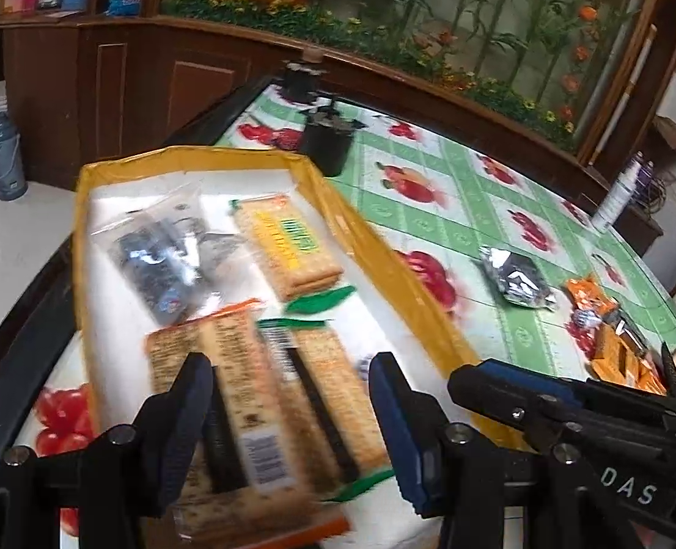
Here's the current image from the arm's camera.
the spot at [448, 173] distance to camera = 0.537 m
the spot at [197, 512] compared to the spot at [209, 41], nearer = The spot at [197, 512]
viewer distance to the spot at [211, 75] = 1.130 m
